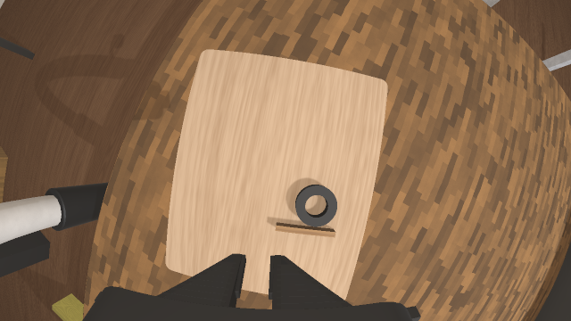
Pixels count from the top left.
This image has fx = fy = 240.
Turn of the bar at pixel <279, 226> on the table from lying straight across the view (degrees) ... 8
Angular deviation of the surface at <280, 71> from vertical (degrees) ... 90
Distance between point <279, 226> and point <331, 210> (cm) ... 7.5
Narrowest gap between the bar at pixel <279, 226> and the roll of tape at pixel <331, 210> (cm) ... 0.5
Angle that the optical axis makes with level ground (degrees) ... 89
